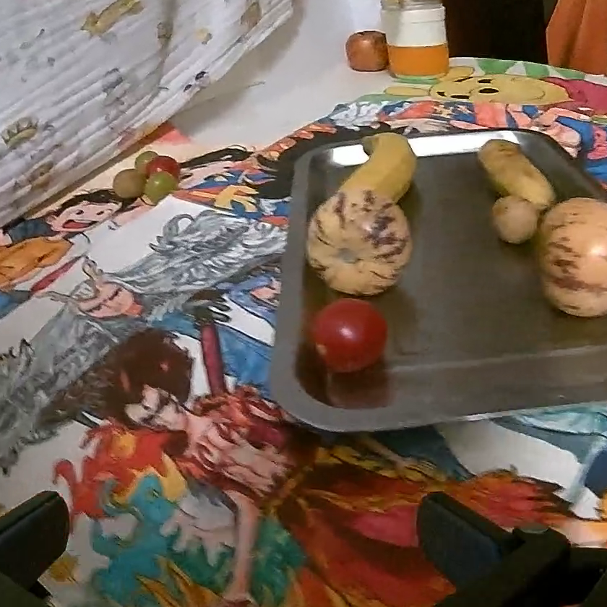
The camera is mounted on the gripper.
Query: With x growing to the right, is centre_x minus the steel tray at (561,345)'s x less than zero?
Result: yes
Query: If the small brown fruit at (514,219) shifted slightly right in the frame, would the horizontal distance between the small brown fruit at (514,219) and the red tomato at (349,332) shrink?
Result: no
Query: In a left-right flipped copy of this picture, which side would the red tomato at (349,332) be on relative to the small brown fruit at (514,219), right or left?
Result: right
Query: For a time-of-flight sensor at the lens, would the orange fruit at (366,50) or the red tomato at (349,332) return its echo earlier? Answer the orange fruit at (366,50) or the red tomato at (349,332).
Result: the red tomato
